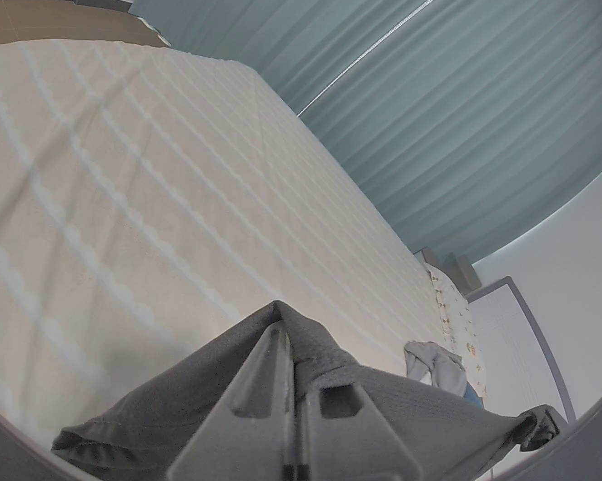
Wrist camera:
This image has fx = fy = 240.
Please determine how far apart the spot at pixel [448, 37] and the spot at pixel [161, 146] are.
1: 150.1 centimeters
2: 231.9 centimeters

1

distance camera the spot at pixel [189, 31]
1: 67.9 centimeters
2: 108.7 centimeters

2

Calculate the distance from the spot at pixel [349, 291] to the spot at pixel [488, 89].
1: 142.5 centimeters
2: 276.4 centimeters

1

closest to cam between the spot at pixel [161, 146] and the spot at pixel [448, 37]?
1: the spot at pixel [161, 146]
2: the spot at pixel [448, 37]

1

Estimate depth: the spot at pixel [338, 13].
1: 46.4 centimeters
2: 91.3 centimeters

2

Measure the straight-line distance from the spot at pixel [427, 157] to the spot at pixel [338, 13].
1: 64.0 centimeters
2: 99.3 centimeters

2

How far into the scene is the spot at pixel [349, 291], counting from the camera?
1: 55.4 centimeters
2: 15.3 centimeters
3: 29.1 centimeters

1

